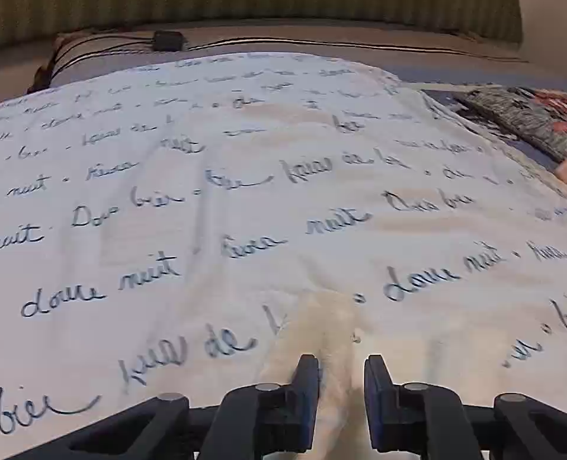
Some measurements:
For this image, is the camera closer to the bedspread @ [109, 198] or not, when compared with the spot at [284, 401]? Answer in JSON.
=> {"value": false}
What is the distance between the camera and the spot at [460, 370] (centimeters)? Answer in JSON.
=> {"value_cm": 15.5}
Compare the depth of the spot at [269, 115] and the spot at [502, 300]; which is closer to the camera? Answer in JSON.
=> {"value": "spot at [502, 300]"}
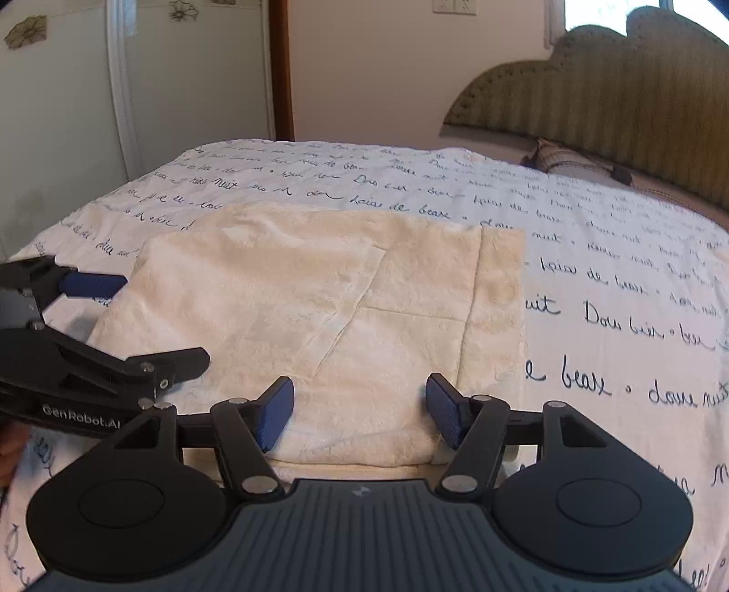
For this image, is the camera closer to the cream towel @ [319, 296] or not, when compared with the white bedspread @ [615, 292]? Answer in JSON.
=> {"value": true}
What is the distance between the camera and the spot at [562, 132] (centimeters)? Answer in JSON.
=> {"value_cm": 101.5}
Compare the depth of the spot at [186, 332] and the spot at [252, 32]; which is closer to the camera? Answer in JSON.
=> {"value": "spot at [186, 332]"}
